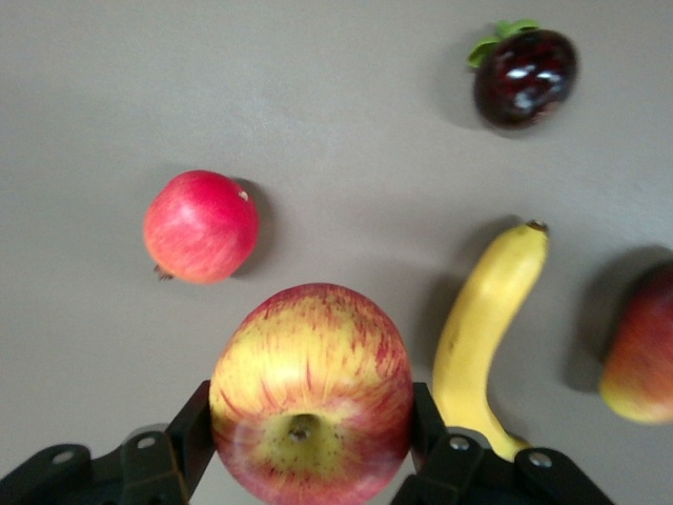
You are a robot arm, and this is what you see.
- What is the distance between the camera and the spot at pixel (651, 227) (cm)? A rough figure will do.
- approximately 29 centimetres
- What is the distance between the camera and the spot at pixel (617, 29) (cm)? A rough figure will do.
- approximately 27 centimetres
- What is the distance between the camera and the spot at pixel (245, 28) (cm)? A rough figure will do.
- approximately 30 centimetres
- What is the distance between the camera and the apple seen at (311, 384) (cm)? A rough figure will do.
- approximately 12 centimetres
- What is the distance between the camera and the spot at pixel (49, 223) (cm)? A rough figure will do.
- approximately 35 centimetres
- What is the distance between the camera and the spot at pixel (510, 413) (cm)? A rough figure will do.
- approximately 33 centimetres
